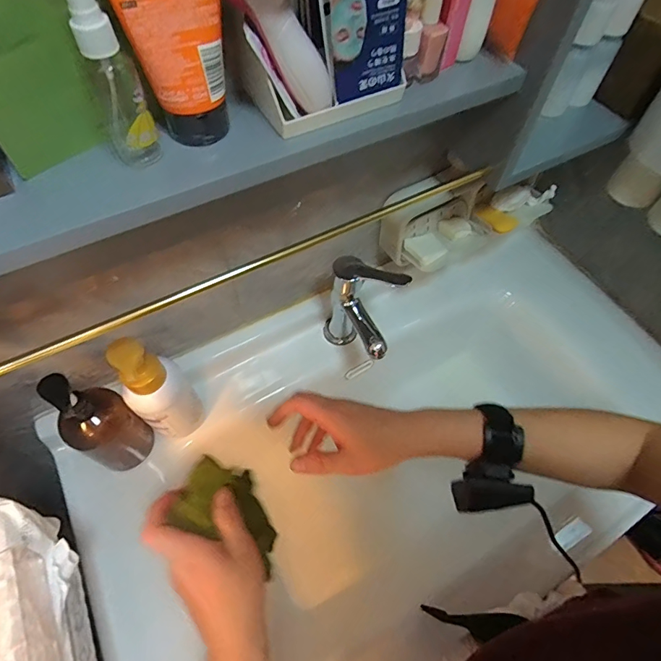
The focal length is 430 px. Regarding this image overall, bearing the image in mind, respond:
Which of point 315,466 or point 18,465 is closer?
point 315,466

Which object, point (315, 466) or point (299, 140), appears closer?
point (299, 140)

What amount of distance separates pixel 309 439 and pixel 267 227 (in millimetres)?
265

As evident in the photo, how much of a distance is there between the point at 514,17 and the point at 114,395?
0.567 meters

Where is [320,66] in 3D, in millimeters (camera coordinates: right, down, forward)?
(-8, -203, 330)

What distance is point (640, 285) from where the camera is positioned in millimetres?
693

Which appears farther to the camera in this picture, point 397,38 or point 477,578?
point 477,578

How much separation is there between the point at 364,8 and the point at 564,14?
0.201 m

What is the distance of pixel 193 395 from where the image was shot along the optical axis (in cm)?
57.3

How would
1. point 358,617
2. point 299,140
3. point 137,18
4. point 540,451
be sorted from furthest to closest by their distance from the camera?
1. point 358,617
2. point 540,451
3. point 299,140
4. point 137,18

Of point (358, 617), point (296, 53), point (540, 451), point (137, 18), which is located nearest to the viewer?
point (137, 18)

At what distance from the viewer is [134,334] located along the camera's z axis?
1.844 ft

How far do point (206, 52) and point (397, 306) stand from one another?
49.1 cm

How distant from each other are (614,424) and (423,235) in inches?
13.99

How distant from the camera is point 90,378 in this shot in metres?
0.560

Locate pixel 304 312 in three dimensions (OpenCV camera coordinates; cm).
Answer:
(-4.0, -2.7, 66.4)

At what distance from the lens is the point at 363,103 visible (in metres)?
0.357

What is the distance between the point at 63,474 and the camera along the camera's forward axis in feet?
1.887

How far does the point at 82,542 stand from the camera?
542 mm

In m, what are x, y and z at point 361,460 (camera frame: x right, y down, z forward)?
(0.029, 0.120, 0.397)

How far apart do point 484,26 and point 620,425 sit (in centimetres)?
38.2

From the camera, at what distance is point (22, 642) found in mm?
326

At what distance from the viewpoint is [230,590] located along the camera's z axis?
33.6cm
